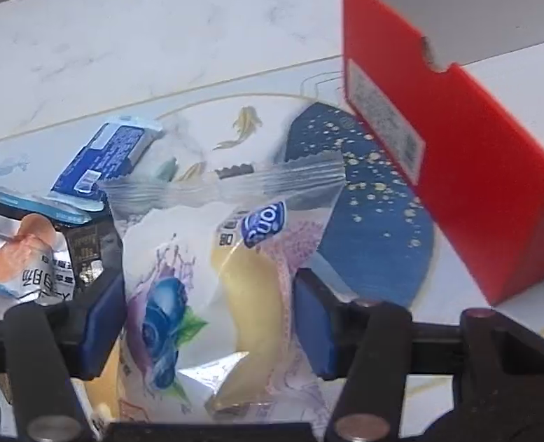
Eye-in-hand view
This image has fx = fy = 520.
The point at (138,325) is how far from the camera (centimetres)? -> 13
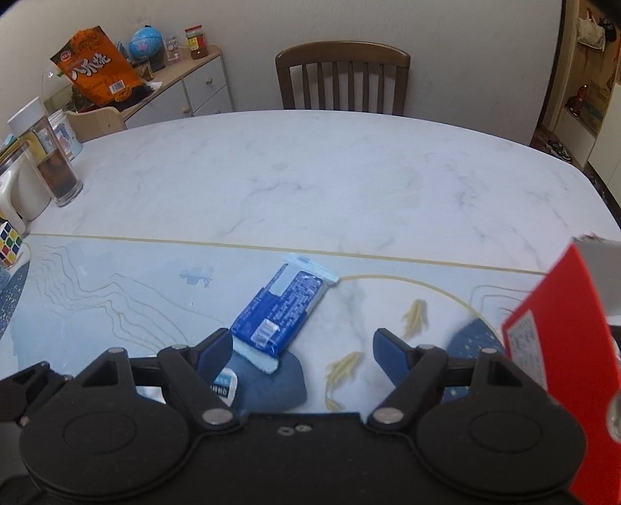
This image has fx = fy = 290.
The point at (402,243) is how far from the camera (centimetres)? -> 26
